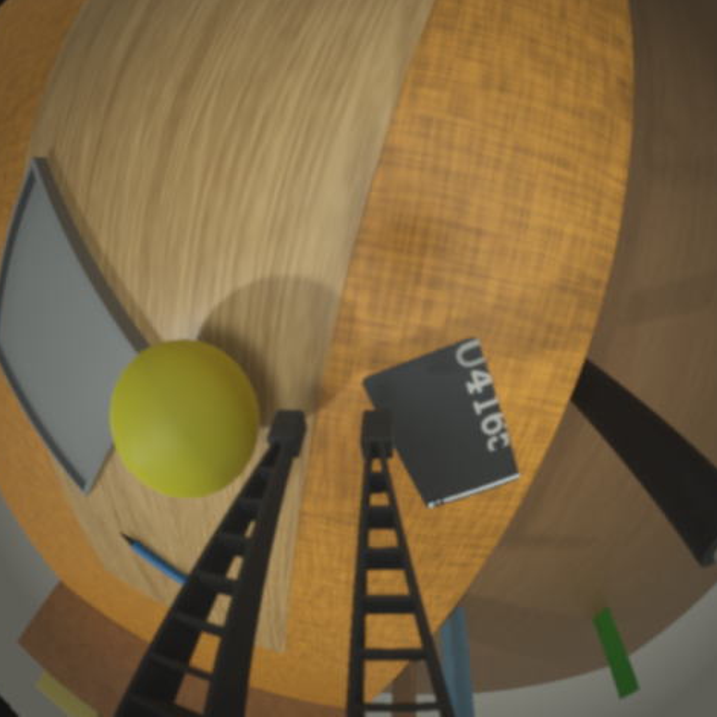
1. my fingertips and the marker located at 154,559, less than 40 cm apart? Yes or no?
Yes.
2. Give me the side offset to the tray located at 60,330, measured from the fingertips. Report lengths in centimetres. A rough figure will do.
Left by 21 cm.
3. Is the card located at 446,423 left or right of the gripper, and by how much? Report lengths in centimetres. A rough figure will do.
Right by 5 cm.
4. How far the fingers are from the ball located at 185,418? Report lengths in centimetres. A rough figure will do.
5 cm.
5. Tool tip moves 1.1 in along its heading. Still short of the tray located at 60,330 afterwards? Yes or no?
Yes.
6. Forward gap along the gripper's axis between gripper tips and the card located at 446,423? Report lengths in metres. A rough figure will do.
0.02 m.
